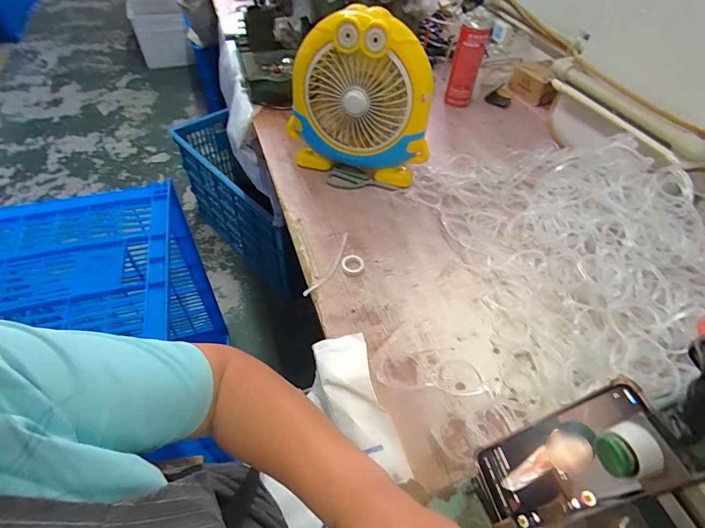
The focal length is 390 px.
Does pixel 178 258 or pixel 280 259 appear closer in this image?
pixel 178 258

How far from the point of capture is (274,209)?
1111mm

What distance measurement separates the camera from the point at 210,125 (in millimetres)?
1543

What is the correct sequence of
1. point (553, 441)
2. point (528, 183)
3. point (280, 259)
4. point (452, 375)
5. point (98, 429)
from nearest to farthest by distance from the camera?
point (98, 429) < point (553, 441) < point (452, 375) < point (528, 183) < point (280, 259)

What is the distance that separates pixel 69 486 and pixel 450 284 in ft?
1.676

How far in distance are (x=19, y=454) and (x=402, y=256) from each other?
52.6 centimetres

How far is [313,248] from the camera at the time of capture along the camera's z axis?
0.644 meters

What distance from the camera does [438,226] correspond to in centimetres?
67.9

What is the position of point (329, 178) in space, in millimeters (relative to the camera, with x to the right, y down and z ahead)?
(-45, -168, 763)

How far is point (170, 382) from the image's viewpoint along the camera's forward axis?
0.959 ft

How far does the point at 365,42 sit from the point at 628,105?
571 millimetres

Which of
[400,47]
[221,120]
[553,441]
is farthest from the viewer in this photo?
[221,120]

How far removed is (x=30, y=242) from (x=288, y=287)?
2.628 ft

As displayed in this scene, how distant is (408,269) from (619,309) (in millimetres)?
291

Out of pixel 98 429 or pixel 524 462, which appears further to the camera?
pixel 524 462

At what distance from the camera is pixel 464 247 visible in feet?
2.124

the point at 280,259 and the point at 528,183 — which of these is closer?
the point at 528,183

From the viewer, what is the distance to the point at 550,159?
69.8 centimetres

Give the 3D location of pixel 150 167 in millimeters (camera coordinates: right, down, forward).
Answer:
(-1013, -484, 1940)

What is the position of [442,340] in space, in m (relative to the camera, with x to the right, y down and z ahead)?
(0.126, 0.107, 0.540)

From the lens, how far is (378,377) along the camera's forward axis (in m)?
0.484

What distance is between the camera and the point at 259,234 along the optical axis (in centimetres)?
133.5
